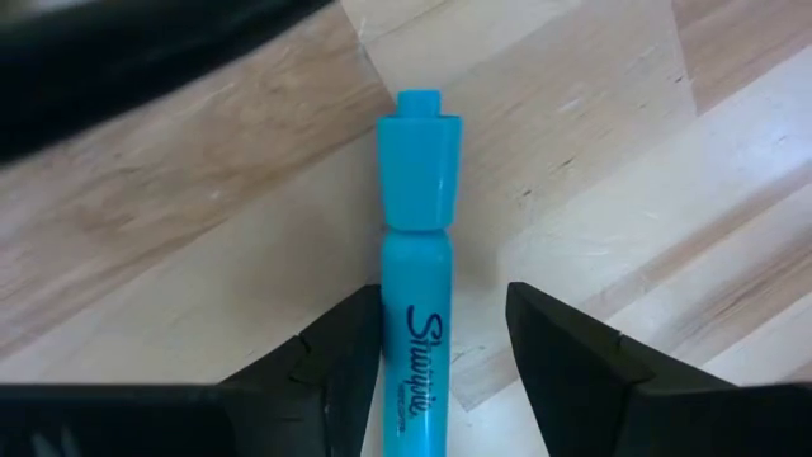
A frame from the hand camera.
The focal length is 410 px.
| pre-approach gripper alignment for the teal Sharpie marker | Left 8 millimetres / up 21 millimetres |
| the teal Sharpie marker z distance from camera | 88 millimetres |
